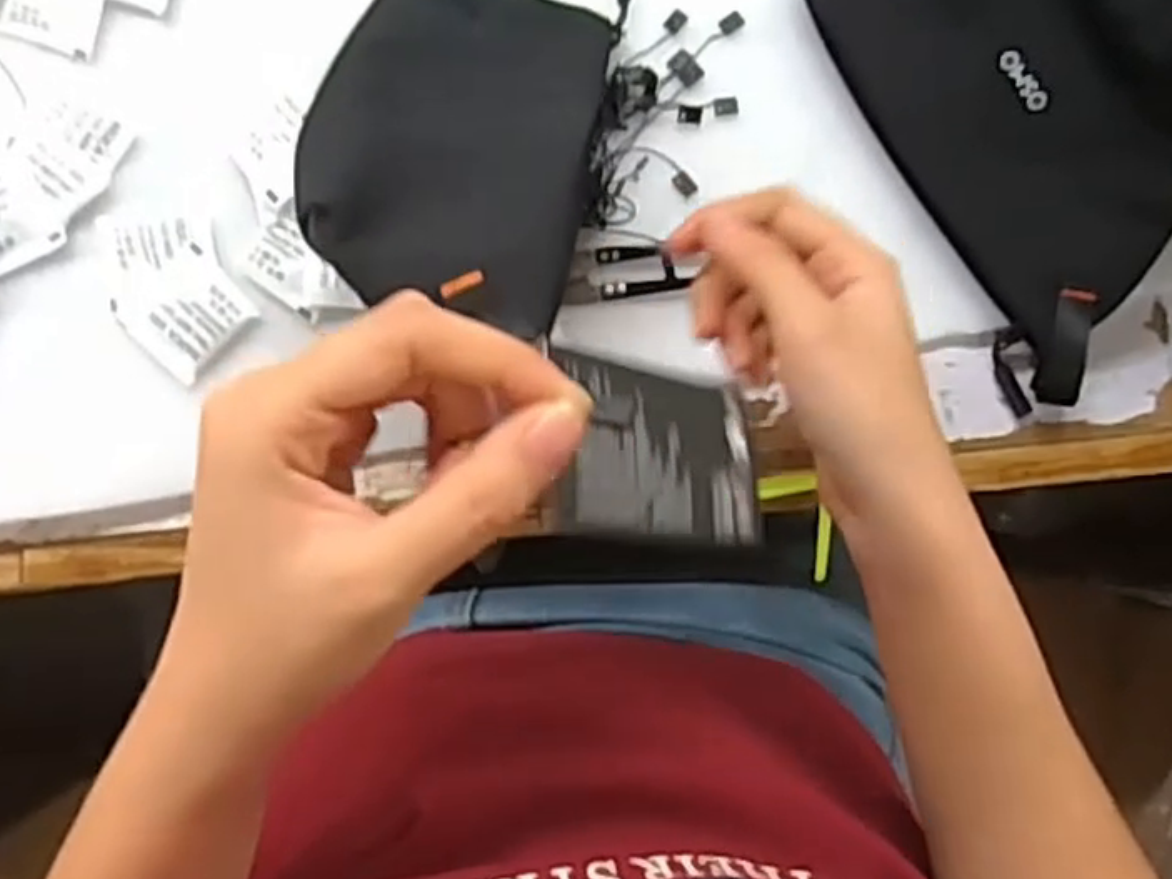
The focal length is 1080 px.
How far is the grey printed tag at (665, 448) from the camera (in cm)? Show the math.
Endpoints: (545, 518), (759, 518)
Real size ≈ 6.1 cm
Apparent size = 759 - 545 = 214 px
Depth = focal length · real size / apparent size = 1080 · 6.1 / 214 = 30.8 cm
